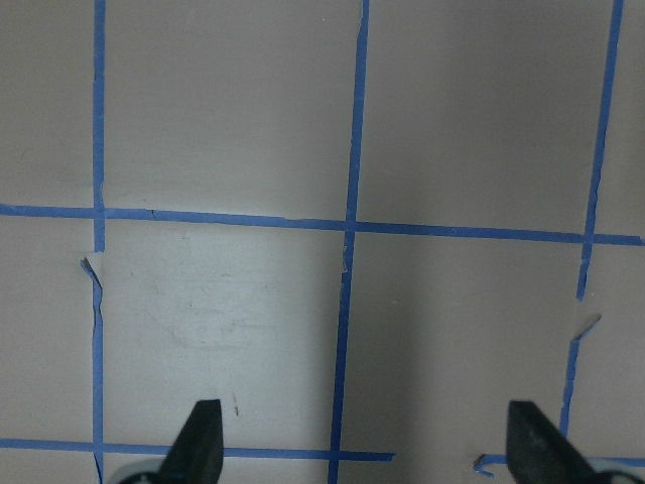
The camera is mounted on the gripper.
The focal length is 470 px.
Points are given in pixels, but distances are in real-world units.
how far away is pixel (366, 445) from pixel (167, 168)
34.4 centimetres

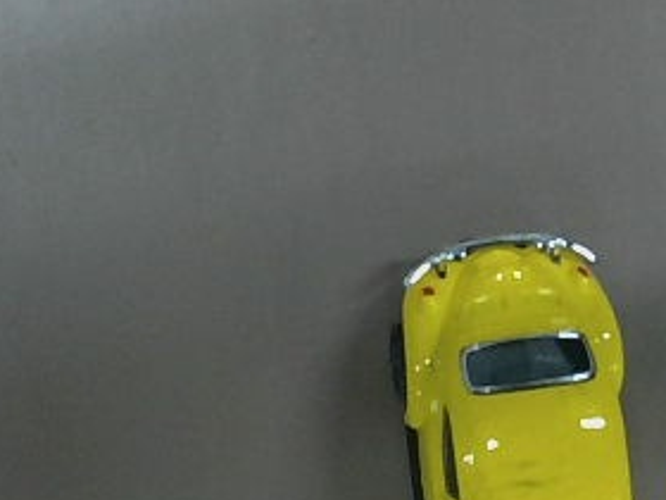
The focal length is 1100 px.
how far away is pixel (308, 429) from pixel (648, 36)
11.4 centimetres

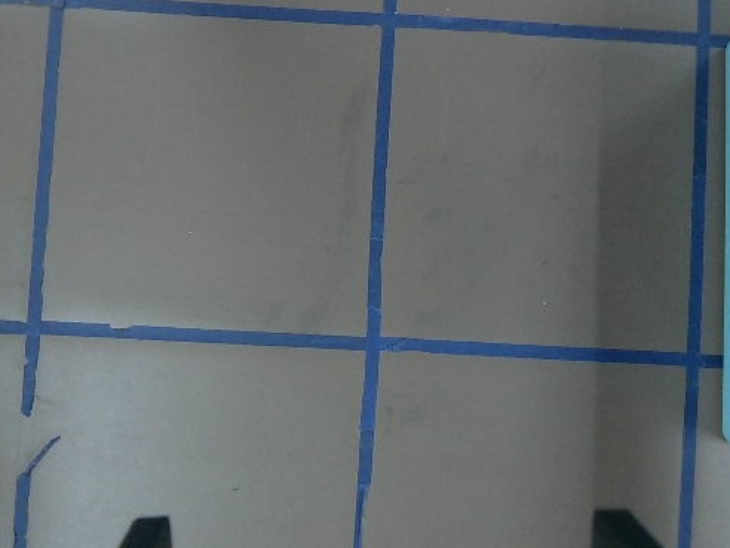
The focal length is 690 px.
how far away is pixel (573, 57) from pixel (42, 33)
39.3 centimetres

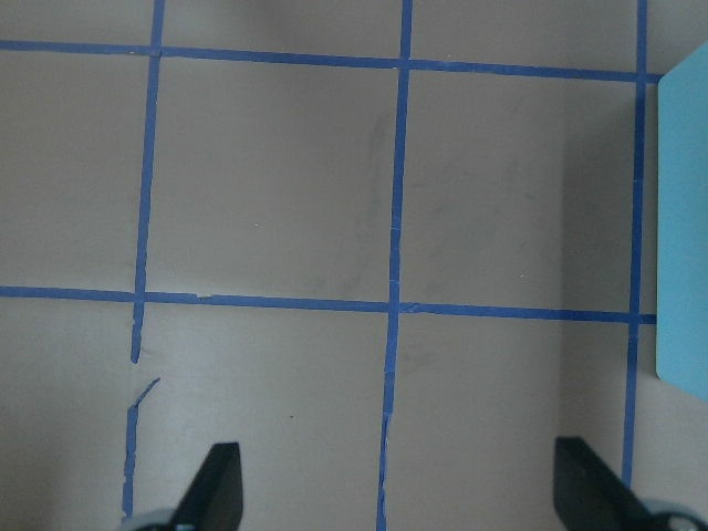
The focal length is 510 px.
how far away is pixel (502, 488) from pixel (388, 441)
12.1 centimetres

